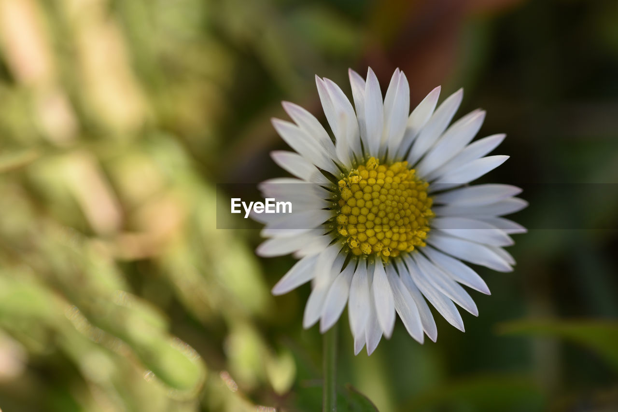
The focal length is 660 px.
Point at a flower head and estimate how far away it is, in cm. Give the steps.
Location: (387, 209)
Edge pixels: (370, 68), (417, 340)
Apparent span = √((417 − 370)² + (340 − 68)²) = 276 px
True span ≈ 2.2 cm
Distance = focal length × true span ÷ apparent span = 660 × 2.2 ÷ 276 = 5.3 cm
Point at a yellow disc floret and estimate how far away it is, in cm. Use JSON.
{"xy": [384, 209], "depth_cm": 5.4}
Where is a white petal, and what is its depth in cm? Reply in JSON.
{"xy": [484, 209], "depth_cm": 5.3}
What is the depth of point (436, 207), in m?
0.057
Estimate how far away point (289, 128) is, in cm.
4.7
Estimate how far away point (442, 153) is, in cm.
5.4
